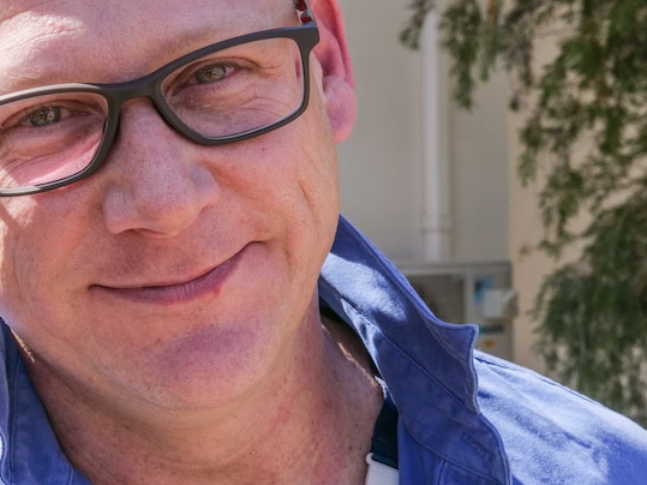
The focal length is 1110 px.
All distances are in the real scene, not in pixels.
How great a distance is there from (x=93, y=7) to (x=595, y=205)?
9.78ft

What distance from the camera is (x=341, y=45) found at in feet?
5.48

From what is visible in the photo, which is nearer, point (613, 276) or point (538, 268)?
point (613, 276)

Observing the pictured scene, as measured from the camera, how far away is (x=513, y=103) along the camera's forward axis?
13.8ft

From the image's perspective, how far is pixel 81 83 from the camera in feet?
4.11

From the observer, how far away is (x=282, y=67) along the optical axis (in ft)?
4.61

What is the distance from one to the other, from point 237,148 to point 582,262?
9.33ft

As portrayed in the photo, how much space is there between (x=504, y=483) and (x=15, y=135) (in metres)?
0.79

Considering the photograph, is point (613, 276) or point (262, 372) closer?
point (262, 372)

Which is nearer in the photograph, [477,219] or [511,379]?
[511,379]

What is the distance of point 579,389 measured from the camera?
387 cm

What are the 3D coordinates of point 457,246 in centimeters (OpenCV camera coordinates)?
(65, 2, 545)

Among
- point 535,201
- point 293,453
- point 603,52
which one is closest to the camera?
point 293,453

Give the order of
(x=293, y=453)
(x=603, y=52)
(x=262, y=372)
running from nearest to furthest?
(x=262, y=372) < (x=293, y=453) < (x=603, y=52)

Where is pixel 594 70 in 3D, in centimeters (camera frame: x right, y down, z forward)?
(88, -56, 364)

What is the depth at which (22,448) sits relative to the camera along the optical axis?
1392mm

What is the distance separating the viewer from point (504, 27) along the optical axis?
161 inches

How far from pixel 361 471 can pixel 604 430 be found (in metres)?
0.37

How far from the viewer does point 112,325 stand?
4.24 feet

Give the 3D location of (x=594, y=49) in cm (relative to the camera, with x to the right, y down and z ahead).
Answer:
(87, -62, 358)

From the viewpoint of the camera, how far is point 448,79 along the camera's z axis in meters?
5.23

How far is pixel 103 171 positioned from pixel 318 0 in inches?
20.2

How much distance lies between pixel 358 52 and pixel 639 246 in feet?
5.89
